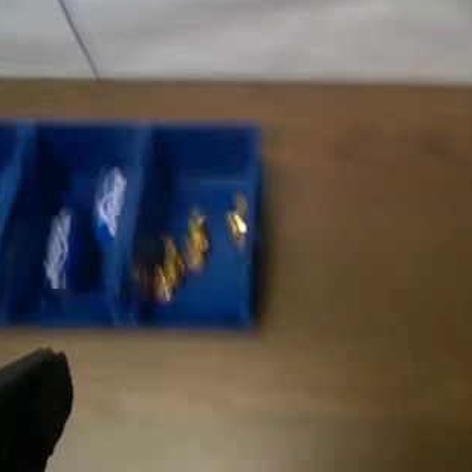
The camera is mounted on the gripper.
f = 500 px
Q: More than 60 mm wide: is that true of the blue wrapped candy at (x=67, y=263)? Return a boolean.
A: False
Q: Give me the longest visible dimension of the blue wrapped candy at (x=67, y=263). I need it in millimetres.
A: 69
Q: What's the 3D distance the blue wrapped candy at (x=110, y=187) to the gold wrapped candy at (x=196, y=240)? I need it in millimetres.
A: 91
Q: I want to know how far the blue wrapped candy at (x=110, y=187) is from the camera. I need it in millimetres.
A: 451
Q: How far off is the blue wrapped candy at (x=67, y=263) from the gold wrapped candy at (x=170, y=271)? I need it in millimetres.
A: 82
